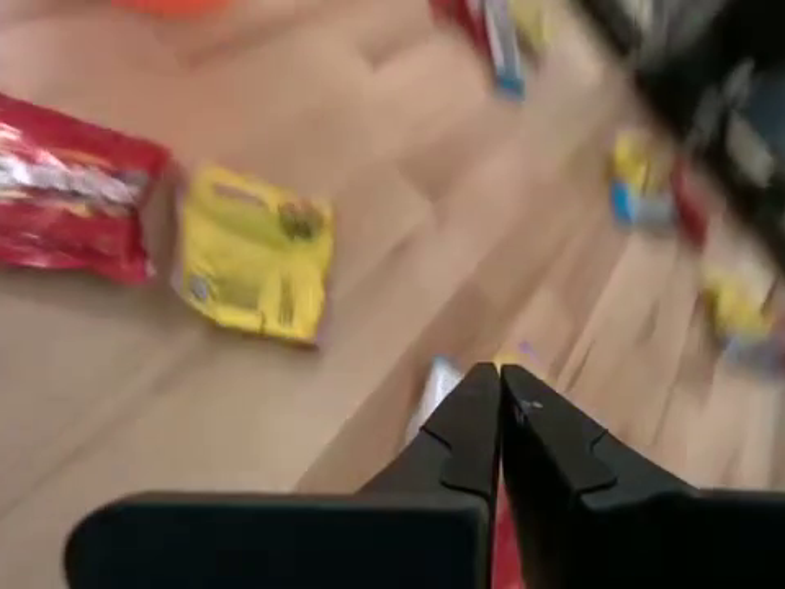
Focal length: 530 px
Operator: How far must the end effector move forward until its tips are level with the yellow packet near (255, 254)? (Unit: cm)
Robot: Looks like 13.7 centimetres.
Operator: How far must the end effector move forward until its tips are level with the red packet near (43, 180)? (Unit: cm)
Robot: Looks like 10.5 centimetres.
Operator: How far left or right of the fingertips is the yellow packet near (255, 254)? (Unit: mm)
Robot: 102 millimetres left or so.
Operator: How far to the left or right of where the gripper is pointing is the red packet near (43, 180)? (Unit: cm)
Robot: Should be 16.7 centimetres left.
